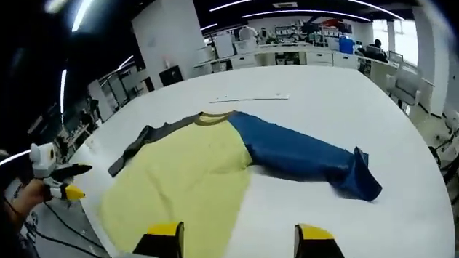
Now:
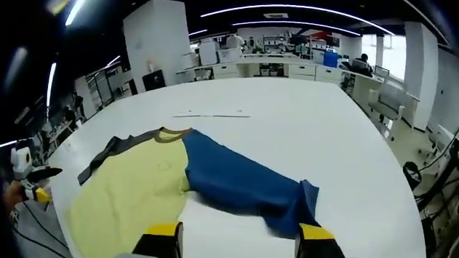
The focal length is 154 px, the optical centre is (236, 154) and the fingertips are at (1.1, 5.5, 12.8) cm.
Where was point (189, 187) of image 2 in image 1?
[252, 161]
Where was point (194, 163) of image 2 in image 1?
[249, 140]
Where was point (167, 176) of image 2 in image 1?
[223, 154]
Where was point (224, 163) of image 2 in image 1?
[281, 138]
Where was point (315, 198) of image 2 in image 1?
[367, 163]
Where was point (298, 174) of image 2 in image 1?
[346, 144]
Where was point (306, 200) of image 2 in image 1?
[364, 162]
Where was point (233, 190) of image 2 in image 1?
[297, 159]
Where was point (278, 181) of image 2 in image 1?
[333, 150]
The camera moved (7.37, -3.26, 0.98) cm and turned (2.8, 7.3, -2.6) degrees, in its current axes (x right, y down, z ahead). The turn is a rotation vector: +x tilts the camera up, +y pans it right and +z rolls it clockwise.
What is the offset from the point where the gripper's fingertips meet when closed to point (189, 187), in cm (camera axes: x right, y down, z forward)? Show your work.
In image 1: (252, 161)
Lens distortion: small
Corrected for the turn = (252, 161) rotated by (-2.8, -7.3, 2.6) degrees = (232, 169)
Parallax in x = 232 - 189 = 43 px
Pixels from centre = 232 - 236 = -4 px
Depth = (focal length × move right - pixels from centre × move ahead) / parallax = (154 × 7.37 - (-4) × 0.98) / 43 = (1134.98 - (-3.92)) / 43 = 1138.9 / 43 = 26.5 cm
Right of the camera ≈ -8.5 cm
Down from the camera ≈ 5.9 cm
From the fingertips = (right, down, depth) - fingertips = (-8.5, 5.9, 26.5) - (1.1, 5.5, 12.8) = (-9.6, 0.4, 13.7) cm
Between the fingers? no
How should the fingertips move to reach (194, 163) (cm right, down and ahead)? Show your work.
In image 1: (249, 140)
Lens distortion: small
Corrected for the turn = (249, 140) rotated by (-2.8, -7.3, 2.6) degrees = (230, 148)
Parallax in x = 230 - 194 = 36 px
Pixels from centre = 230 - 236 = -6 px
Depth = (focal length × move right - pixels from centre × move ahead) / parallax = (154 × 7.37 - (-6) × 0.98) / 36 = (1134.98 - (-5.88)) / 36 = 1140.86 / 36 = 31.7 cm
Right of the camera ≈ -8.8 cm
Down from the camera ≈ 1.9 cm
From the fingertips = (right, down, depth) - fingertips = (-8.8, 1.9, 31.7) - (1.1, 5.5, 12.8) = (-9.9, -3.6, 18.9) cm
Between the fingers? no
